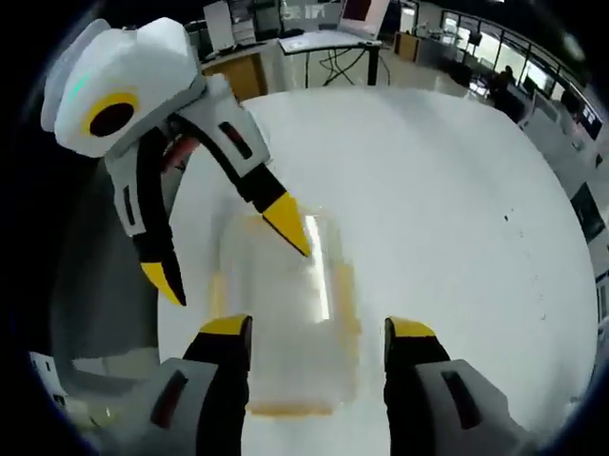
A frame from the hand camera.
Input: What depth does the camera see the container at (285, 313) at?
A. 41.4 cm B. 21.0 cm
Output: B.
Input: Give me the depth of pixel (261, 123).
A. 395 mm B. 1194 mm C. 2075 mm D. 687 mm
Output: A.
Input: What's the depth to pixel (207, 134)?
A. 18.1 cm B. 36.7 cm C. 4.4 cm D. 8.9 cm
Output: D.
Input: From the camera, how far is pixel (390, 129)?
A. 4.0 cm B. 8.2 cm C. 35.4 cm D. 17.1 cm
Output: C.
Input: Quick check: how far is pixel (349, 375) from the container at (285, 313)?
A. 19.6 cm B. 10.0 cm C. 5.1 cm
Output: B.
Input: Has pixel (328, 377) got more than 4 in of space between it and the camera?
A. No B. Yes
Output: B.
